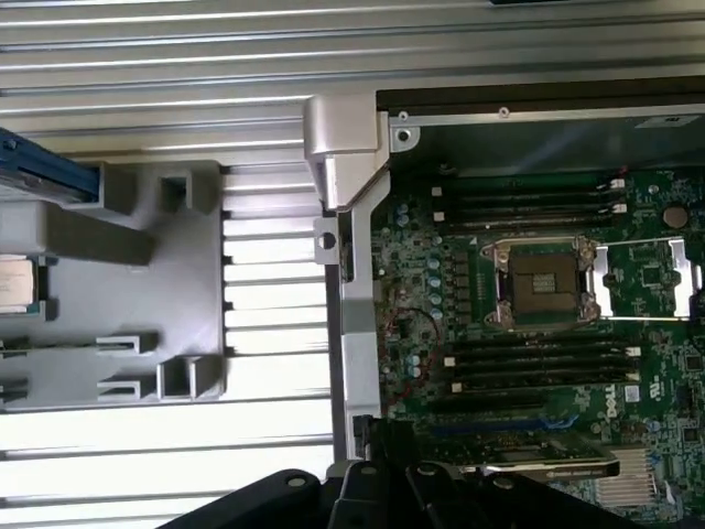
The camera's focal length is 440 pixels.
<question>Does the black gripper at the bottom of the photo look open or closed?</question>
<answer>The gripper looks closed.</answer>
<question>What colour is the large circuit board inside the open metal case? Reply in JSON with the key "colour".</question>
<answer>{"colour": "green"}</answer>
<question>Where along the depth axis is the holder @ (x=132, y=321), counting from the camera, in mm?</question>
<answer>Approximately 369 millimetres.</answer>
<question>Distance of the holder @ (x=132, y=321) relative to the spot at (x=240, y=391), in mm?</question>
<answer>Approximately 110 millimetres.</answer>
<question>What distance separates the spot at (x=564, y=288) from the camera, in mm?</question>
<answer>Approximately 360 millimetres.</answer>
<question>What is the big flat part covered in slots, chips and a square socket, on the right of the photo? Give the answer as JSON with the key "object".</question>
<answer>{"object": "computer motherboard"}</answer>
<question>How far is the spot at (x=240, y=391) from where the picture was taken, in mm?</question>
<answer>Approximately 373 millimetres.</answer>
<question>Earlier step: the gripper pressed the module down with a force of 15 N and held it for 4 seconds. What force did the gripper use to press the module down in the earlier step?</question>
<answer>The gripper pressed the module down with a force of 15 N.</answer>
